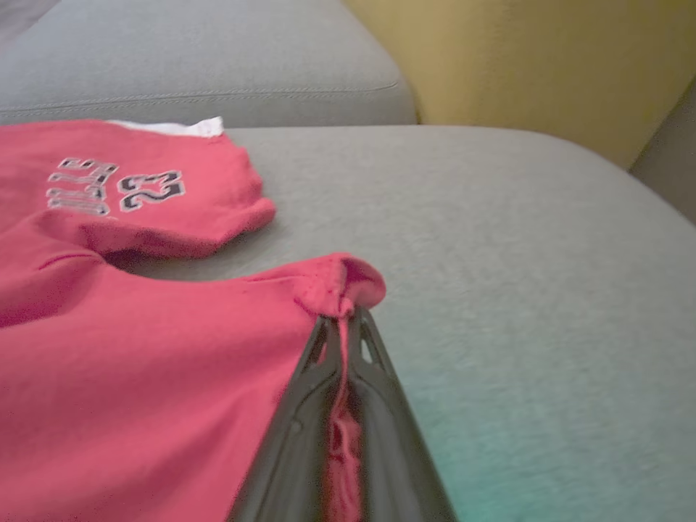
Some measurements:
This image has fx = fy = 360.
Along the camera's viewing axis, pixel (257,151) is 9.7 inches out.
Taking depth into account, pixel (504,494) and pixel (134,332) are 5.0 inches apart.
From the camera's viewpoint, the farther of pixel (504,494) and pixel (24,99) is pixel (24,99).
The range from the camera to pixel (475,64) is 16.6 inches.
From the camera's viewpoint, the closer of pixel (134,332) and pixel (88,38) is pixel (134,332).
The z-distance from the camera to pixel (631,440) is 4.9 inches.
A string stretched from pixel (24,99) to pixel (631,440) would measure 22.3 inches.
